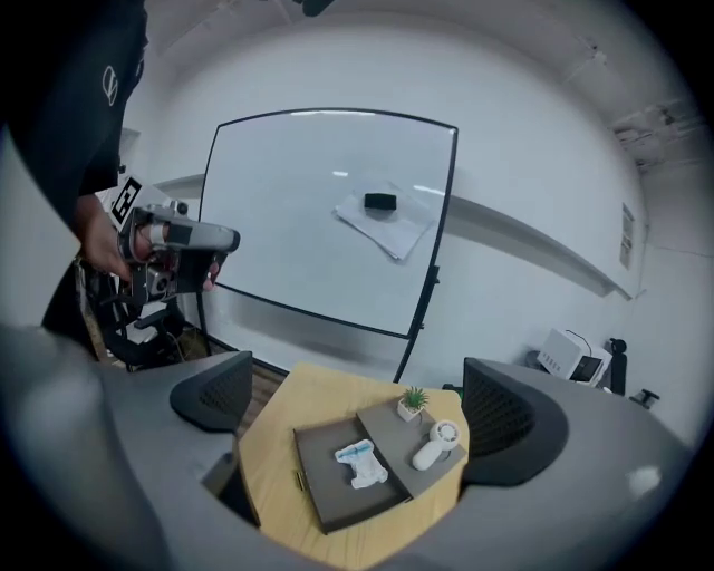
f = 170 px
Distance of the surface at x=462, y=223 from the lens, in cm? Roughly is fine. About 81 cm.
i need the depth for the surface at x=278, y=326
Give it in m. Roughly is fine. About 1.13 m.
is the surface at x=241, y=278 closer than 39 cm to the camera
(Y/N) N.
